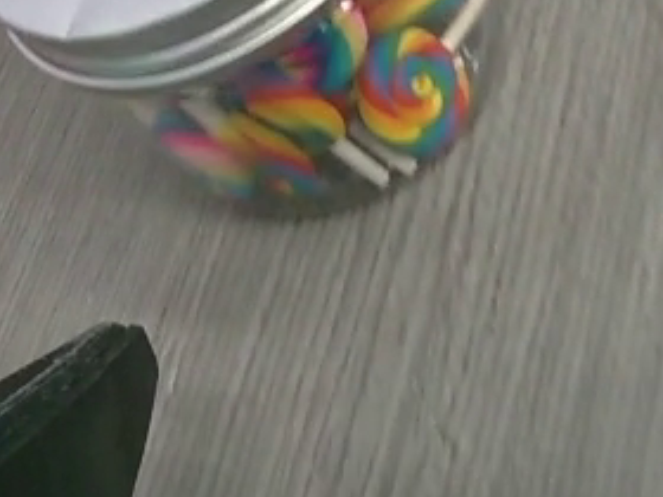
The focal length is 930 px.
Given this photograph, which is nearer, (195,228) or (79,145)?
(195,228)

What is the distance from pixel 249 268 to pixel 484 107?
58 mm

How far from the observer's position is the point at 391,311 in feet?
0.580

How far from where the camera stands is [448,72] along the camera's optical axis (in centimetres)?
17.5

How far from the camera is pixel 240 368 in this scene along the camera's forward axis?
185 millimetres

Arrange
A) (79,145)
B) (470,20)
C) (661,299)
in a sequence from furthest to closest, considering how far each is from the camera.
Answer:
(79,145) → (470,20) → (661,299)

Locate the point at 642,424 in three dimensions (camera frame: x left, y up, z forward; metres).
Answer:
(-0.051, -0.029, 0.149)

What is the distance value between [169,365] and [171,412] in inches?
0.39

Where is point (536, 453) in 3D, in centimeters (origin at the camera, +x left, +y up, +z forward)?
(-3.5, -3.5, 15.5)

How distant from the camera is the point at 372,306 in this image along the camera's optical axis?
7.03 inches

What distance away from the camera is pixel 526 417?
0.518ft

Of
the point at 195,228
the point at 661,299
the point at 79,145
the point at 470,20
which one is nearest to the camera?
the point at 661,299

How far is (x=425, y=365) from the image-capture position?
0.169 metres

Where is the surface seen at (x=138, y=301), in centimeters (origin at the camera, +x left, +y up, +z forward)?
(4.0, -1.1, 20.2)

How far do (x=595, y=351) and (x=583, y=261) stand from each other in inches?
0.68

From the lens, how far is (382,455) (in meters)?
0.166

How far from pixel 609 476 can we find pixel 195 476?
0.077 metres

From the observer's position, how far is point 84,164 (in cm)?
22.4

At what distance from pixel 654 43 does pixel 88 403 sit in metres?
0.124

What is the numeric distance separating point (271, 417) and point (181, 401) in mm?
20

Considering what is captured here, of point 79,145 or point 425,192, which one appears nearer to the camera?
point 425,192

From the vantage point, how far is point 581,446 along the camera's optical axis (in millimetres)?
152

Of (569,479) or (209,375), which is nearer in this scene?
(569,479)
